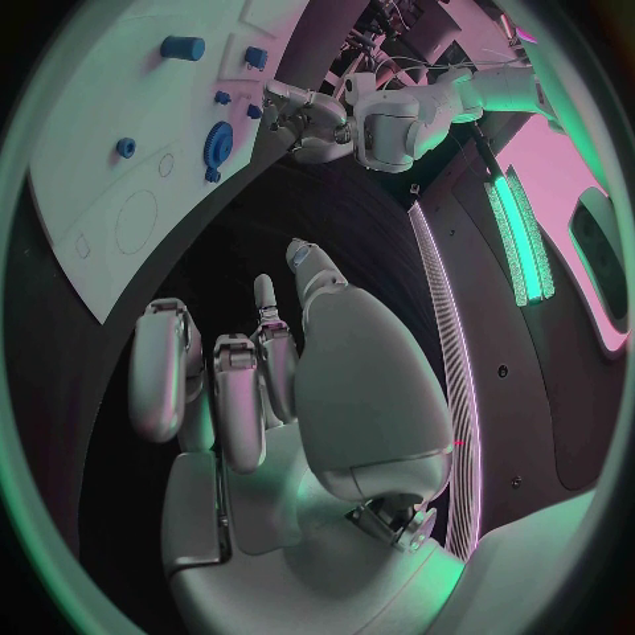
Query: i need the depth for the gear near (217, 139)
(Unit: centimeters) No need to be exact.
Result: 19cm
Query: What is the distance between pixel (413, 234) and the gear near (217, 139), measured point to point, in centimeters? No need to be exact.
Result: 248cm
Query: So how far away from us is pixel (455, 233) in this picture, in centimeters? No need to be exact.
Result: 149cm
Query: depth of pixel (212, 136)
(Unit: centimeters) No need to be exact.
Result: 18cm
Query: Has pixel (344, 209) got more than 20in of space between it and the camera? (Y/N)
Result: Y
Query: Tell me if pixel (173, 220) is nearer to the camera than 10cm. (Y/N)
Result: N
